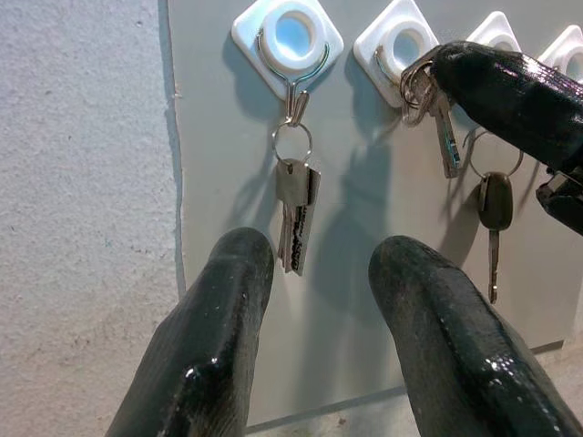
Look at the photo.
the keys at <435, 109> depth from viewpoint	17.5 cm.
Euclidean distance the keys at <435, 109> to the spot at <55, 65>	16.2 cm.
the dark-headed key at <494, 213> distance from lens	20.3 cm.
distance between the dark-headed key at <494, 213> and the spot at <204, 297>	18.6 cm.
